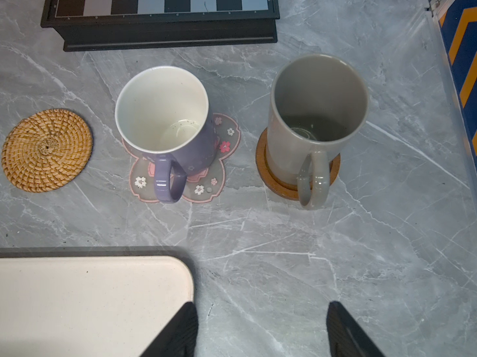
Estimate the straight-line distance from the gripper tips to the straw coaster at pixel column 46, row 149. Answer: 13.6 inches.
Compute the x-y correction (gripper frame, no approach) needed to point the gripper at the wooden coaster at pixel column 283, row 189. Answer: Right by 1.2 inches and down by 1.5 inches.
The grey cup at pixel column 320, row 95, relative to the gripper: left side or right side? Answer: Right.
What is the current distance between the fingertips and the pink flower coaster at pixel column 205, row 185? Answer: 8.1 inches.
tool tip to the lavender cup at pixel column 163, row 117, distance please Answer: 9.7 inches.
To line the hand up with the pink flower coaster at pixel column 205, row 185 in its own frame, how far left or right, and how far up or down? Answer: Left by 2.7 inches and down by 1.4 inches.
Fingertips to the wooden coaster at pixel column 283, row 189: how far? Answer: 7.4 inches.
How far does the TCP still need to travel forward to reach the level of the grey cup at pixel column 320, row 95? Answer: 7.0 inches.
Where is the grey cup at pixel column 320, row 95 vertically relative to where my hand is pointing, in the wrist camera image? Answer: Up by 2.6 inches.
